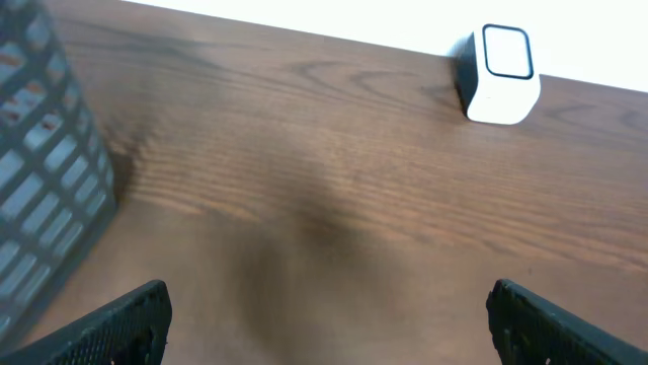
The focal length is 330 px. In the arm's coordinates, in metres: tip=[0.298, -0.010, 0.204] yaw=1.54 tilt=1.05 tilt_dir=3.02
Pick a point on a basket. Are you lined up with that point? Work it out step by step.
Basket: pixel (41, 193)
Spot straight below the gripper: below the image
Error right in the image ≈ -0.170 m
Error up in the image ≈ 0.085 m
Image right, in the arm's axes = (cos(yaw), sin(yaw)) = (cos(1.54), sin(1.54)) = (0.031, 1.000)
Image up, in the arm's axes = (-sin(yaw), cos(yaw)) = (-1.000, 0.031)
Move = error right × image right + error up × image up = -0.170 × (0.031, 1.000) + 0.085 × (-1.000, 0.031) = (-0.090, -0.167) m
Goal = tip + move = (0.298, -0.010) + (-0.090, -0.167) = (0.208, -0.177) m
Length of the move = √((-0.090)² + (-0.167)²) = 0.190 m
Lined up (within 0.02 m)? 0.190 ≥ 0.02, so no
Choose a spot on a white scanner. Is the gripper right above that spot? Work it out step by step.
White scanner: pixel (498, 73)
Spot straight below the gripper: below the image
Error right in the image ≈ 0.240 m
Error up in the image ≈ 0.326 m
Image right, in the arm's axes = (cos(yaw), sin(yaw)) = (cos(1.54), sin(1.54)) = (0.031, 1.000)
Image up, in the arm's axes = (-sin(yaw), cos(yaw)) = (-1.000, 0.031)
Move = error right × image right + error up × image up = 0.240 × (0.031, 1.000) + 0.326 × (-1.000, 0.031) = (-0.319, 0.250) m
Goal = tip + move = (0.298, -0.010) + (-0.319, 0.250) = (-0.021, 0.240) m
Length of the move = √((-0.319)² + 0.250²) = 0.405 m
Lined up (within 0.02 m)? 0.405 ≥ 0.02, so no
